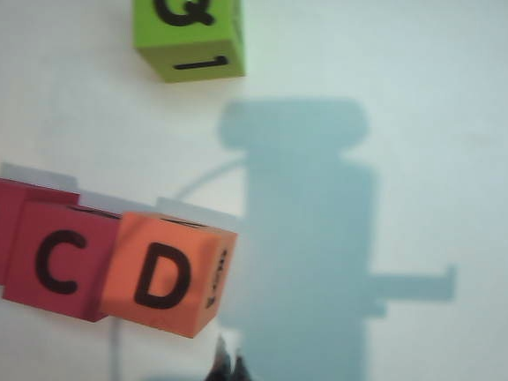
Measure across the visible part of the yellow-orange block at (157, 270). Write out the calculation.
Real span ≈ 6.2 cm
Endpoints: (112, 259), (222, 287)
Span in pixels = √((222 − 112)² + (287 − 259)²) = 114 px
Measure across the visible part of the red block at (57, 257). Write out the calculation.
Real span ≈ 4.9 cm
Endpoints: (13, 247), (106, 268)
Span in pixels = √((106 − 13)² + (268 − 247)²) = 95 px
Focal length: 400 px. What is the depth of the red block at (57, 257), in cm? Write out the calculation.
Depth = focal length × real span ÷ span in pixels = 400 × 4.9 ÷ 95 = 20.6 cm
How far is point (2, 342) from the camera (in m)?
0.25
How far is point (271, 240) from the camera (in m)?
0.24
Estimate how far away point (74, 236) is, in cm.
19.9
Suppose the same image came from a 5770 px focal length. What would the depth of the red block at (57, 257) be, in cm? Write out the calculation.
Depth = focal length × real span ÷ span in pixels = 5770 × 4.9 ÷ 95 = 297.6 cm
